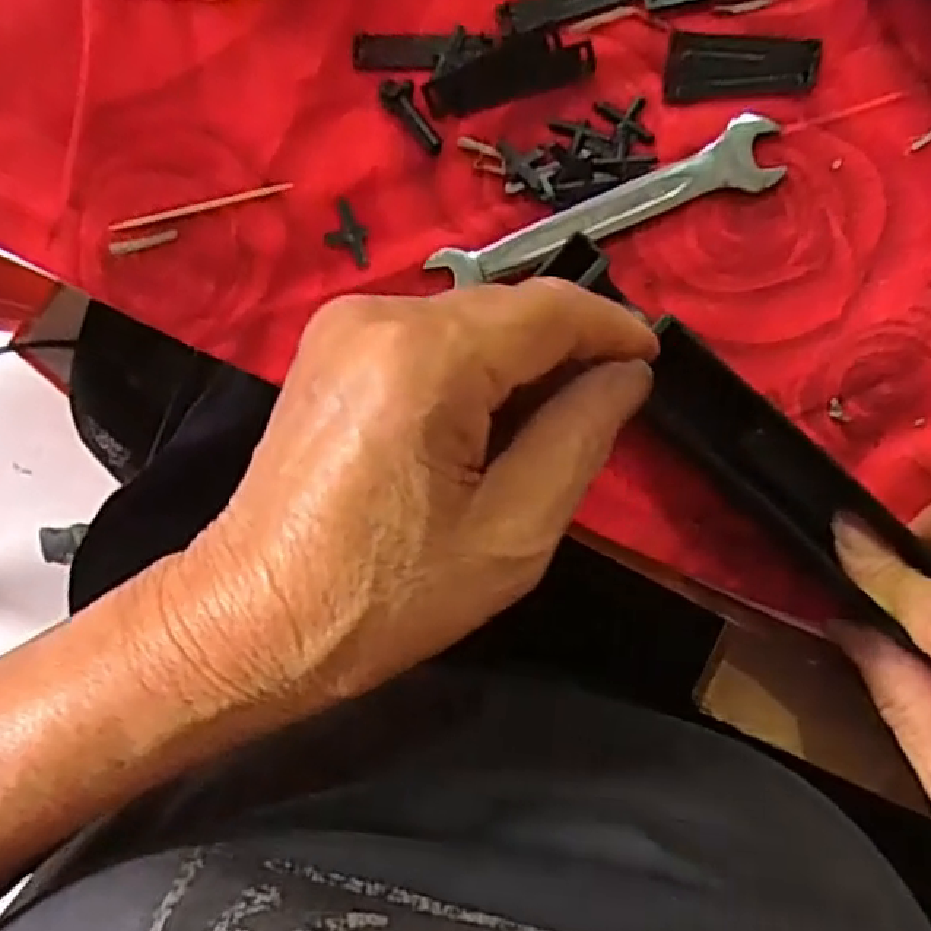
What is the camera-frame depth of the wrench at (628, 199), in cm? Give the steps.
Edges: (452, 274), (780, 128)
Actual size parallel to the image plane ~ 11.2 cm
Size in the image = sqrt((780 - 452)**2 + (274 - 128)**2) = 359 px
Focal length ~ 890 px
Distance = focal length * actual size / size in the image = 890 * 11.2 / 359 = 27.8 cm
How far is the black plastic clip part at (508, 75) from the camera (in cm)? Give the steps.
Edges: (422, 94), (590, 43)
Actual size parallel to the image plane ~ 5.6 cm
Size in the image = sqrt((590 - 422)**2 + (94 - 43)**2) = 176 px
Distance = focal length * actual size / size in the image = 890 * 5.6 / 176 = 28.3 cm
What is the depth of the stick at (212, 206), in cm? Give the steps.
Edges: (108, 230), (293, 185)
Actual size parallel to the image plane ~ 6.2 cm
Size in the image = sqrt((293 - 108)**2 + (230 - 185)**2) = 190 px
Distance = focal length * actual size / size in the image = 890 * 6.2 / 190 = 29.0 cm
